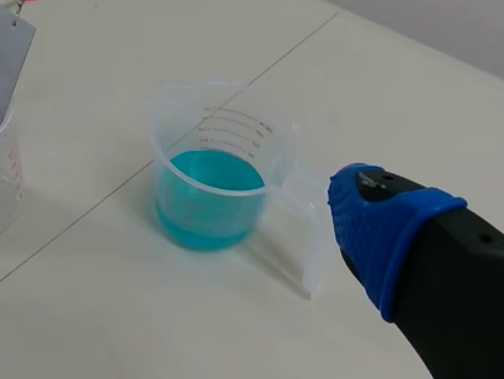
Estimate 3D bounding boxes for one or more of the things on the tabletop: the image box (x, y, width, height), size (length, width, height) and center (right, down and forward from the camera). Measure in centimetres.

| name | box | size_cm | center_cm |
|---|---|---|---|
| clear plastic measuring cup | [149, 81, 184, 212] | [13.9, 9.1, 8.4] | [-0.5, -0.5, 33.4] |

